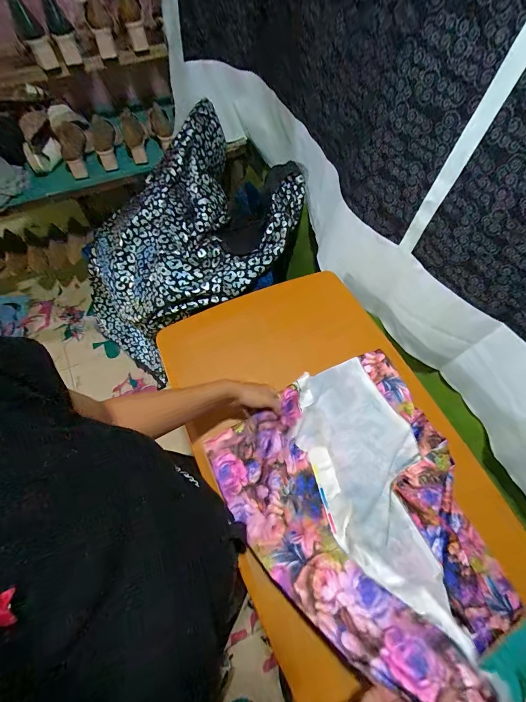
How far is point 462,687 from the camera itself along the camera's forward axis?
33.8 centimetres

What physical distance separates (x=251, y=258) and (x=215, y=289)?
16.5cm

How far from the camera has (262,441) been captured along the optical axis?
1.809 feet

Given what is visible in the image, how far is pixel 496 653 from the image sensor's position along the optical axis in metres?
0.582

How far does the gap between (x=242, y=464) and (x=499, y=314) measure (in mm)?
539

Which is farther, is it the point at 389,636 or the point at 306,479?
the point at 306,479

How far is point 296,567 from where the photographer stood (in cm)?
45.4

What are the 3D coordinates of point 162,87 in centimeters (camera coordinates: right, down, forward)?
(-38.0, -99.7, 118.4)

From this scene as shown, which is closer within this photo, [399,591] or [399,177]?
[399,591]

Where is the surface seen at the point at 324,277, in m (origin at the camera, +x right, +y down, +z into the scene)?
(0.150, -0.181, 0.768)

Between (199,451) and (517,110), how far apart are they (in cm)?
67.6

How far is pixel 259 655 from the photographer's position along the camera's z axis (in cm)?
100.8

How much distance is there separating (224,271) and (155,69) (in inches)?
31.31

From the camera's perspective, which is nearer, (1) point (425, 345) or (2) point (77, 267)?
(1) point (425, 345)

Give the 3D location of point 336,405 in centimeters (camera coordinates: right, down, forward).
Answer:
(14.9, 11.0, 63.5)

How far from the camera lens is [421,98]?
0.482 m

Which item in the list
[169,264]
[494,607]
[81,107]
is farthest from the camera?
[81,107]

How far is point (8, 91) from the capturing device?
3.546 ft

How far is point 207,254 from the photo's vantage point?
2.985ft

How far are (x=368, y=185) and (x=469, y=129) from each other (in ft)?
0.671

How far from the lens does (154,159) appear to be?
42.74 inches

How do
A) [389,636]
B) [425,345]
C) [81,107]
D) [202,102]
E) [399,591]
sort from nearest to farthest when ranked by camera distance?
[389,636] < [399,591] < [425,345] < [202,102] < [81,107]

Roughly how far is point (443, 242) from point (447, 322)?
201mm
